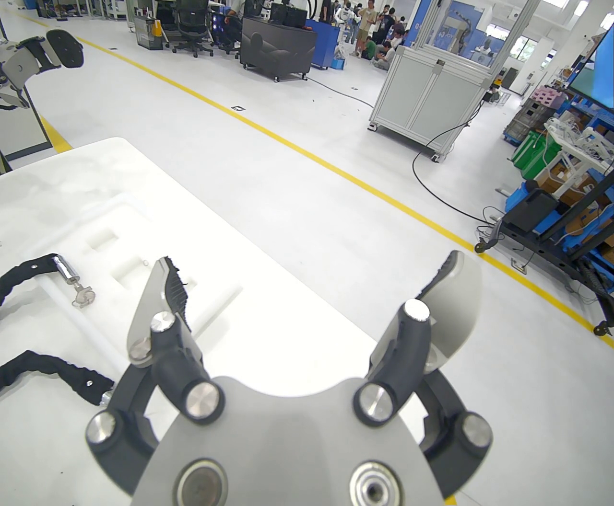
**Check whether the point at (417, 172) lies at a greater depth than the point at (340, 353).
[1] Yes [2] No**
[1] Yes

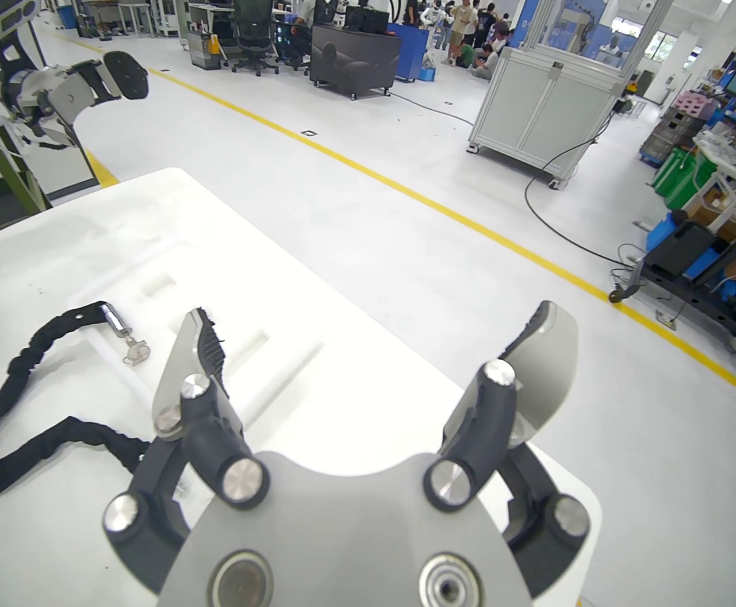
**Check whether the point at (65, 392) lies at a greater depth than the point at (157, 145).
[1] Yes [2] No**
[2] No

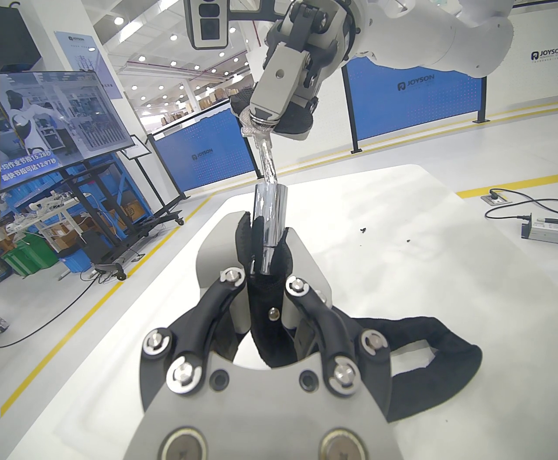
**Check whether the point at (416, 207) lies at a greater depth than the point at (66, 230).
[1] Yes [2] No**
[2] No

